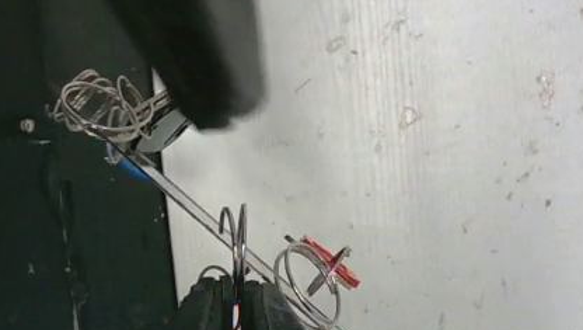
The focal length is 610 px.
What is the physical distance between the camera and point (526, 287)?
36.5cm

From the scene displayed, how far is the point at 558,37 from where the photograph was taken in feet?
1.194

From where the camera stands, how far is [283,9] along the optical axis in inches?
14.18

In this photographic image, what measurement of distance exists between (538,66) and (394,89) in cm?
8.3

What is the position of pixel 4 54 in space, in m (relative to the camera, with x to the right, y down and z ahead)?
(-0.169, -0.065, 0.353)

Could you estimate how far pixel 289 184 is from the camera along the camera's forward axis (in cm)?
36.2

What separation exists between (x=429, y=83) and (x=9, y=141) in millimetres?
250

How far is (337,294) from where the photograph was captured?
36.3 cm

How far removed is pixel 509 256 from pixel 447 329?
56 millimetres

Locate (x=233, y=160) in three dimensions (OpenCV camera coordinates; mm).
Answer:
(-35, -2, 361)

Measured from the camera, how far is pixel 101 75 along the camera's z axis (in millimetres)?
355

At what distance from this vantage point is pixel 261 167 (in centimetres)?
36.1

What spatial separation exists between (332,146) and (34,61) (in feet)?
0.599

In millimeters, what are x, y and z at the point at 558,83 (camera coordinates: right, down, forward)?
(153, -46, 364)

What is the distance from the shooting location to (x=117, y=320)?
1.175ft

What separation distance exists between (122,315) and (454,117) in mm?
229

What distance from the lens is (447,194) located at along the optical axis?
14.31 inches
